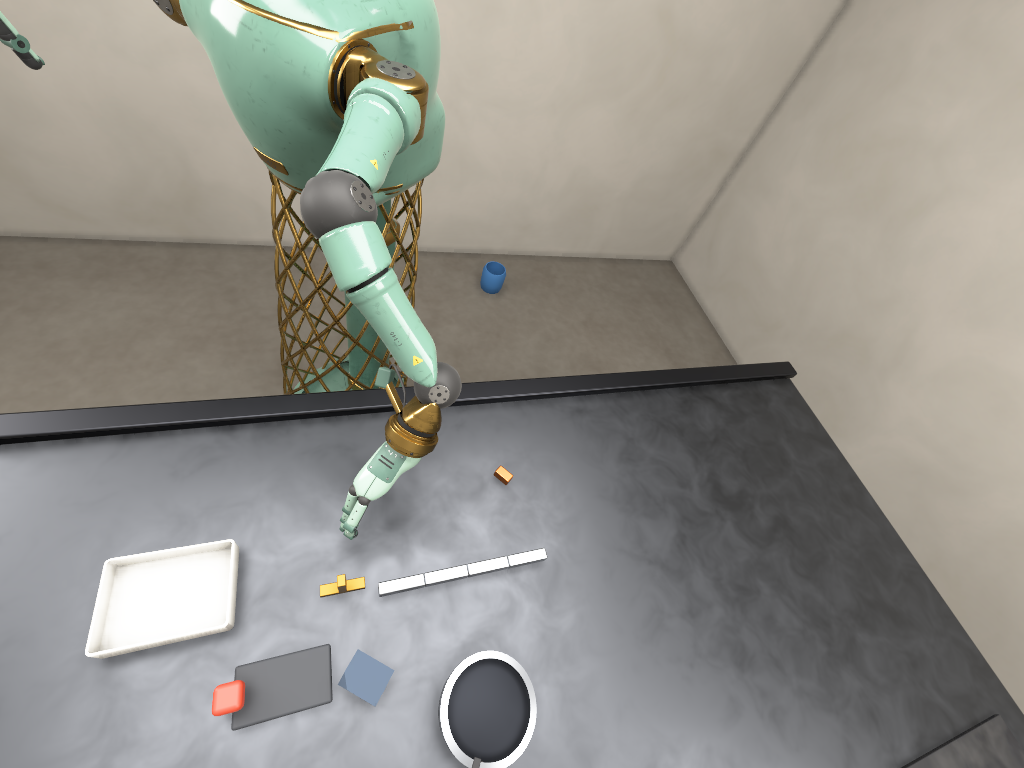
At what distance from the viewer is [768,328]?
7.174ft

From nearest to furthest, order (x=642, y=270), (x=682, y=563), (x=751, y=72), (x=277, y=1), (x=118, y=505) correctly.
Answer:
(x=277, y=1) < (x=118, y=505) < (x=682, y=563) < (x=751, y=72) < (x=642, y=270)

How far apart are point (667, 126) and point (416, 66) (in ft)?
5.76

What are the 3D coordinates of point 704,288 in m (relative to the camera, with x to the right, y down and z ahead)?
(1.103, -0.547, 2.555)

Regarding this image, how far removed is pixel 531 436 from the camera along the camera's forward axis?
0.79m

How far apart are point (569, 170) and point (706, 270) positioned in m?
1.01

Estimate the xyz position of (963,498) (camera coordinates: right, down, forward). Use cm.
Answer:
(154.7, 39.2, 152.8)

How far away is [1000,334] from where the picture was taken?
1.42 metres

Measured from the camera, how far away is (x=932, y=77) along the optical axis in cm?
153.2

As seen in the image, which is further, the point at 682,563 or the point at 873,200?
the point at 873,200

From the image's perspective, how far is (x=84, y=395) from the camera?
4.749 ft

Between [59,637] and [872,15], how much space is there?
109.15 inches

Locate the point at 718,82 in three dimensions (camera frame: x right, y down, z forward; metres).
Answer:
(0.884, -1.291, 1.909)

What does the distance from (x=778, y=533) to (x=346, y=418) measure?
0.78 m

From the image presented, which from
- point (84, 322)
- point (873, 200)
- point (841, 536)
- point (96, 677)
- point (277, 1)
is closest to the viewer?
point (96, 677)

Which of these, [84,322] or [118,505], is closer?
[118,505]

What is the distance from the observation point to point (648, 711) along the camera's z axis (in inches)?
23.23

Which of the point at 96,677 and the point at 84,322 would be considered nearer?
the point at 96,677

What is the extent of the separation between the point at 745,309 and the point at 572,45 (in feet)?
4.81

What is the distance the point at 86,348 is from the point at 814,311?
9.326ft

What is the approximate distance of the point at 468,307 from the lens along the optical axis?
2112 millimetres

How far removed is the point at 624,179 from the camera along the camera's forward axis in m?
2.20

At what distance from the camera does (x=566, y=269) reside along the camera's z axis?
2469 millimetres
